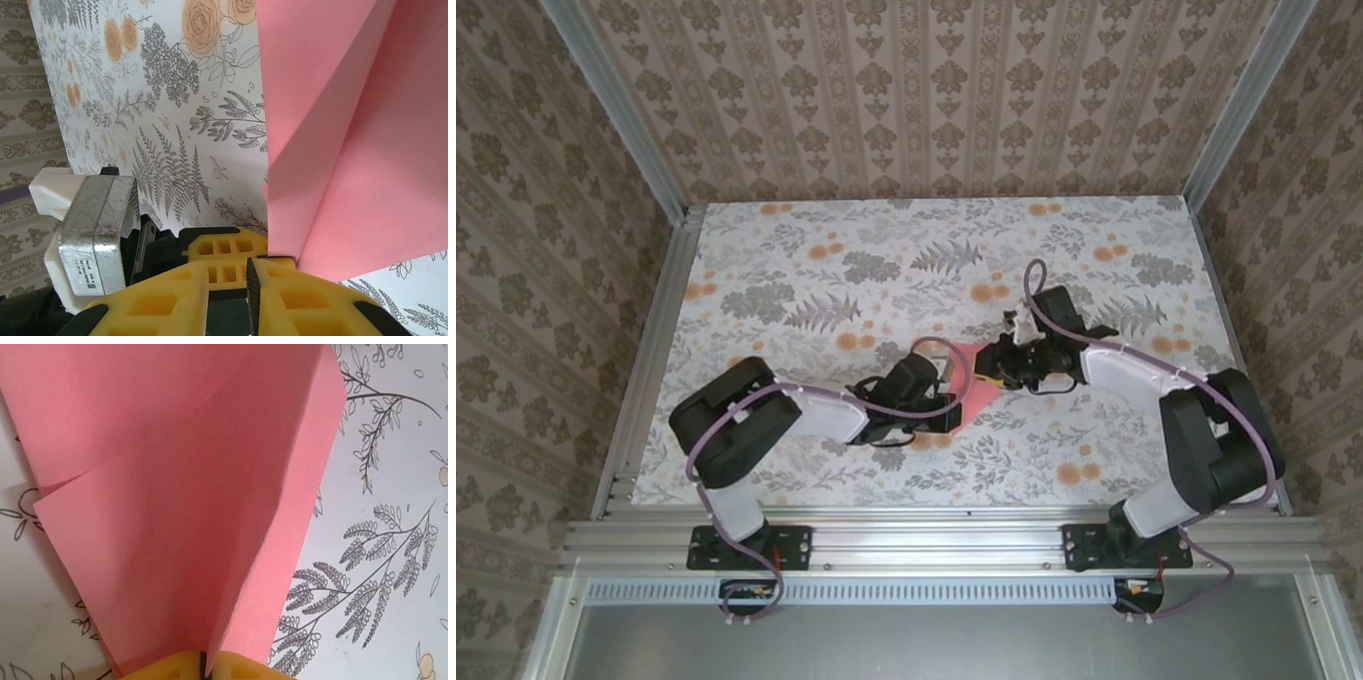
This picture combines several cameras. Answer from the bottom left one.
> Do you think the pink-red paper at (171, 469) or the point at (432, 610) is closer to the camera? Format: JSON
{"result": "pink-red paper at (171, 469)"}
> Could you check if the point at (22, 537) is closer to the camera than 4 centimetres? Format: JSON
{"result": false}
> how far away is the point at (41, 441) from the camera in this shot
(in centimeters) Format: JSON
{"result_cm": 7.8}
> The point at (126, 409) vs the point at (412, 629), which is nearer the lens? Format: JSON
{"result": "point at (126, 409)"}
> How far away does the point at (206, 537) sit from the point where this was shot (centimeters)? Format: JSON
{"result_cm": 9.7}
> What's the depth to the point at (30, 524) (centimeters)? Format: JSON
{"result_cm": 7.7}
